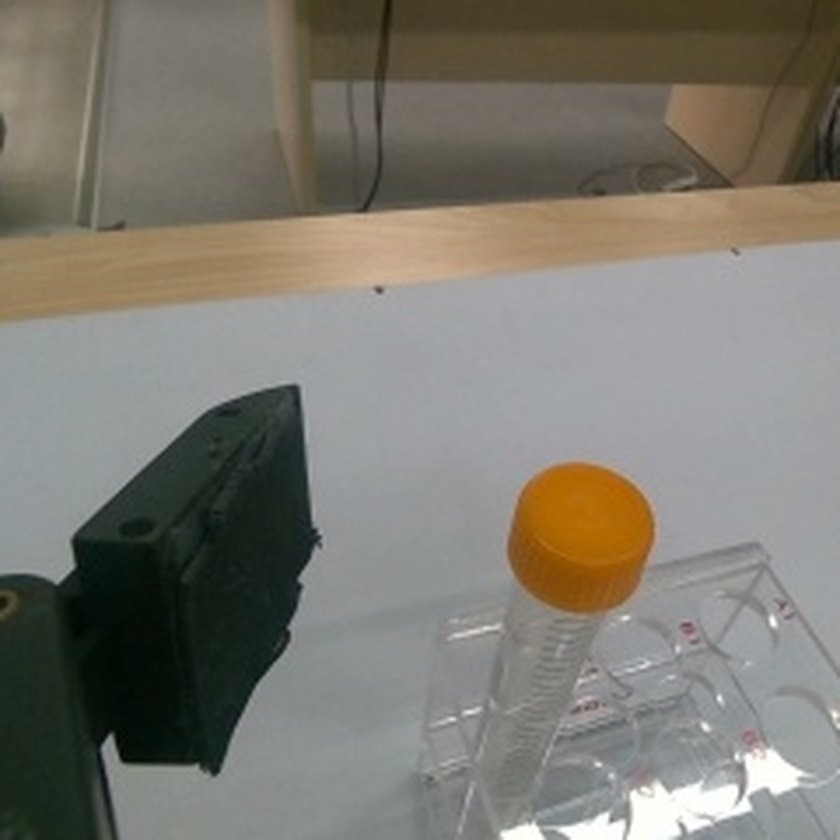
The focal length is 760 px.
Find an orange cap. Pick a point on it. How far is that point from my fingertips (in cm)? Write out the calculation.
Where the fingertips would meet: pixel (574, 433), depth ≈ 11.2 cm
Orange cap: pixel (582, 516), depth ≈ 11.1 cm
Forward = object depth − fingertip depth = 11.1 − 11.2 = -0.1 cm
Right of the fingertips ≈ 0.1 cm
Down from the fingertips ≈ 1.2 cm
Straight-line distance = √(forward² + right² + down²) = √((-0.1)² + 0.1² + 1.2²) = 1.2 cm
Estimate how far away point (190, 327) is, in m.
0.316
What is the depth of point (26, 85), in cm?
200.1
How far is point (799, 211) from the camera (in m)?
0.510
